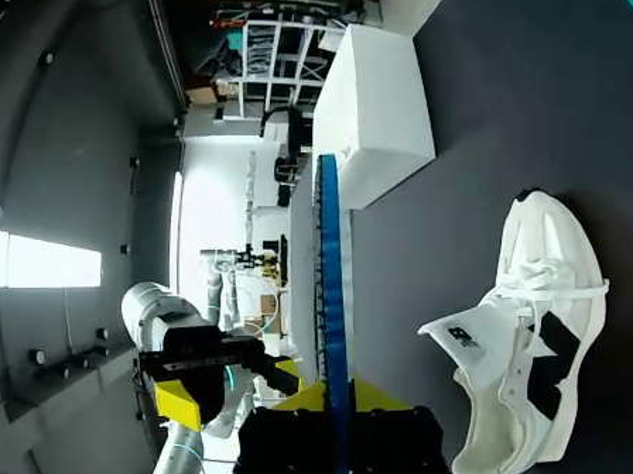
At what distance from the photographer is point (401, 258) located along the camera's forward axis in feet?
1.919

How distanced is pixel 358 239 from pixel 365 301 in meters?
0.185

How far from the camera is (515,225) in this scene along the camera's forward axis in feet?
0.770

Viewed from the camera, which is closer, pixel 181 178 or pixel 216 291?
pixel 216 291

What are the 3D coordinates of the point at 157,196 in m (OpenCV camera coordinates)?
(-2.765, -0.760, 4.619)

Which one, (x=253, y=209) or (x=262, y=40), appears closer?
(x=262, y=40)

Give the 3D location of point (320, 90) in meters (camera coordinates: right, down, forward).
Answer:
(0.017, -2.581, 4.779)

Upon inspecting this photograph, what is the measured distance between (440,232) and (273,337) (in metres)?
4.381

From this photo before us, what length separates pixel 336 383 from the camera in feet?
0.282

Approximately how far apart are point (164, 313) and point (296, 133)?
3.362 m

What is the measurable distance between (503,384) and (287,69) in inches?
185.46

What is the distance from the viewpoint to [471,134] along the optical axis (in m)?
0.371

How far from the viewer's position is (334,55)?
150.00 inches

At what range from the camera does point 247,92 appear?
4.704 metres

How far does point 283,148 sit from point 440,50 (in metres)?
3.738

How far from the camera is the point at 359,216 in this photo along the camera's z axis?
0.844 metres

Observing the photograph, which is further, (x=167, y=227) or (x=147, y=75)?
(x=167, y=227)

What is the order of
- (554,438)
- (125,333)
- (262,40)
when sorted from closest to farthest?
(554,438) → (262,40) → (125,333)

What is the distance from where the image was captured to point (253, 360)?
27.1 centimetres

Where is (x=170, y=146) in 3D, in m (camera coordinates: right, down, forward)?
(-2.653, -1.700, 4.753)

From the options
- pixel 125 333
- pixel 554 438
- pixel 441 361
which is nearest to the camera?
pixel 554 438

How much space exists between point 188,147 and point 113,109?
1.729m

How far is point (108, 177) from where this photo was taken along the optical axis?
351.6 centimetres
